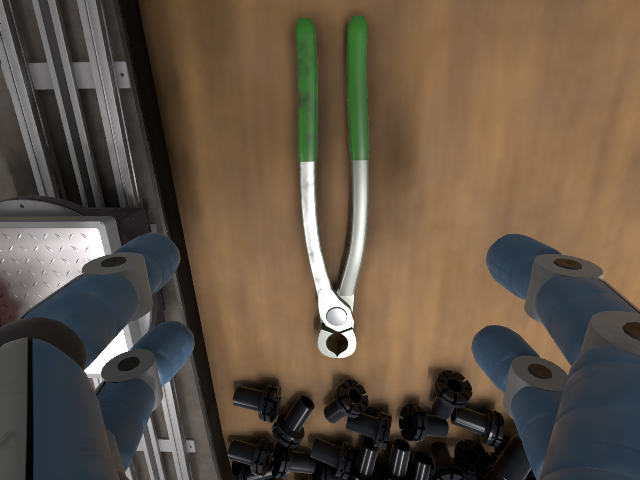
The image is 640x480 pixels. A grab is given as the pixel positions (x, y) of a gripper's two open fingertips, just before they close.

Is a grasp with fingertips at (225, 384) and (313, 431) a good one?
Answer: Yes

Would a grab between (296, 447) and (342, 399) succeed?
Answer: No

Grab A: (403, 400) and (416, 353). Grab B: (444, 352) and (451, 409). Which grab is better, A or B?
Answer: B

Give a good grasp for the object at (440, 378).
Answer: [[441, 405], [455, 358]]

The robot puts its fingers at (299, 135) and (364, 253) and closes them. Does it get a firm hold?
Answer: No

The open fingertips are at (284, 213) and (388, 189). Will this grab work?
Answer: Yes

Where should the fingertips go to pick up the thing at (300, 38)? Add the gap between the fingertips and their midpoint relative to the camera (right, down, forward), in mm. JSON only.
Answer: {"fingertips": [[284, 209], [385, 209]], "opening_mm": 62, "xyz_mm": [9, -19, 218]}

